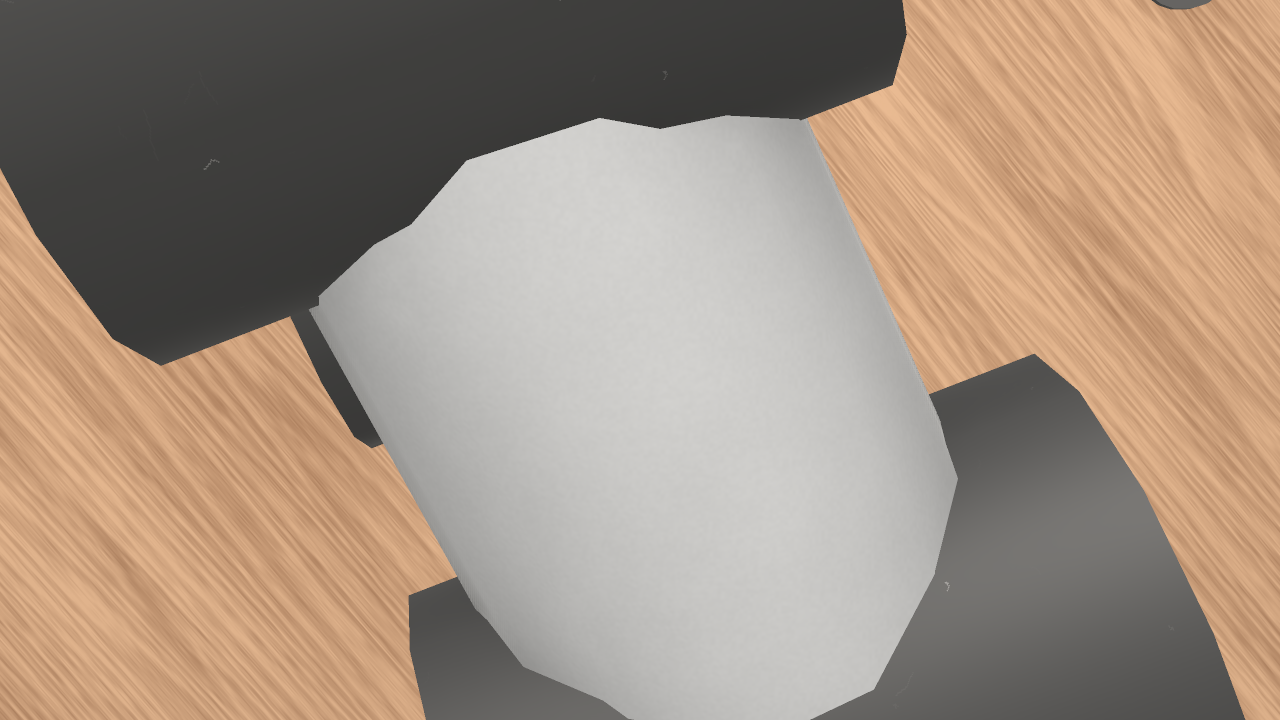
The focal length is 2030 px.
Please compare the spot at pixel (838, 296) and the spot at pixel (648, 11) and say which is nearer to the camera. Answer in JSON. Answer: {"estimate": "spot at pixel (648, 11)"}
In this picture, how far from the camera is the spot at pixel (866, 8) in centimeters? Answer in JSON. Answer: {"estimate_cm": 23.3}
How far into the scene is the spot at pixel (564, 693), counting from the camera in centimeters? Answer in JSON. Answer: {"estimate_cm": 26.8}
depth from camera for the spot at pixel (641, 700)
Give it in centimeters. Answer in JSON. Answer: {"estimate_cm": 26.2}
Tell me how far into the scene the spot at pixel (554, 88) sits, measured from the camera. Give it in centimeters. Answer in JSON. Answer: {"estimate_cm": 22.7}
